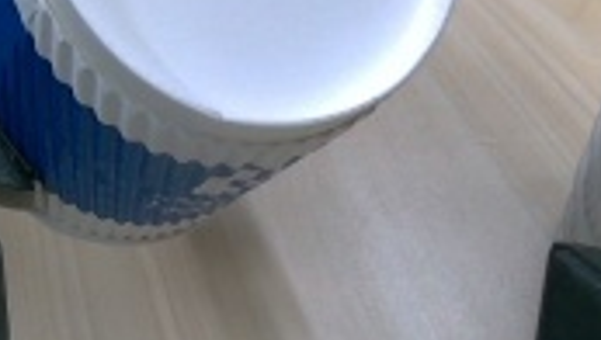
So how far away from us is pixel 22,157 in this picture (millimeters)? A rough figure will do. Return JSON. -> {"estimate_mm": 133}
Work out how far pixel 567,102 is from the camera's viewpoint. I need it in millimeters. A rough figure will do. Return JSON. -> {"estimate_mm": 243}
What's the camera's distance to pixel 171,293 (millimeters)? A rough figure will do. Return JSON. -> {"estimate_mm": 213}
